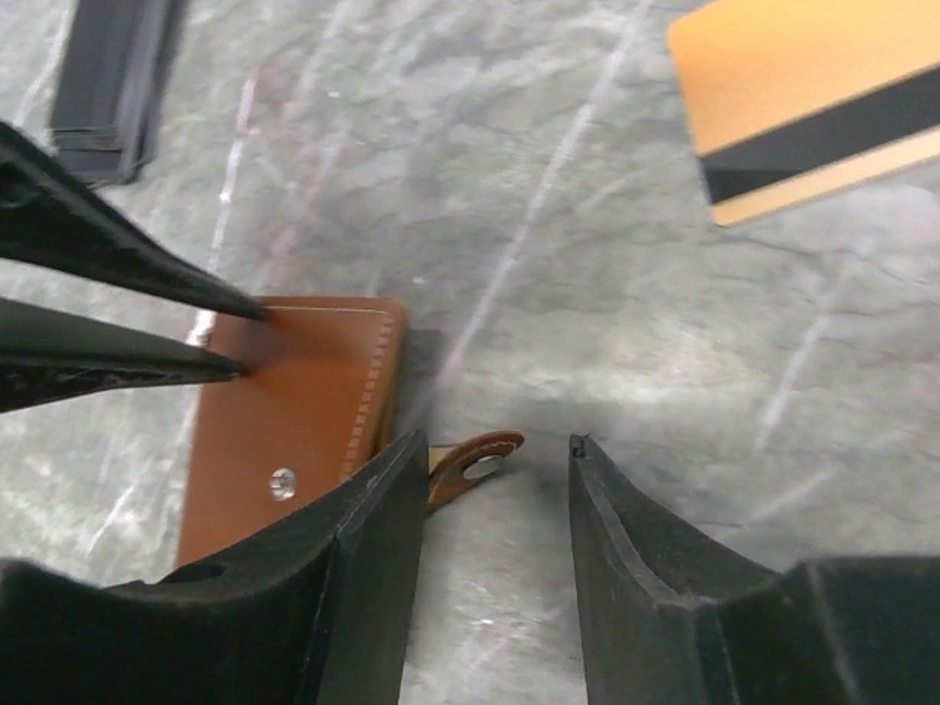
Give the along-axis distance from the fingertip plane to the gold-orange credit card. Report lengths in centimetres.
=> 5.3 cm
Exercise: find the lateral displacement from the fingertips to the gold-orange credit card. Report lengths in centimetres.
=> Right 7.3 cm
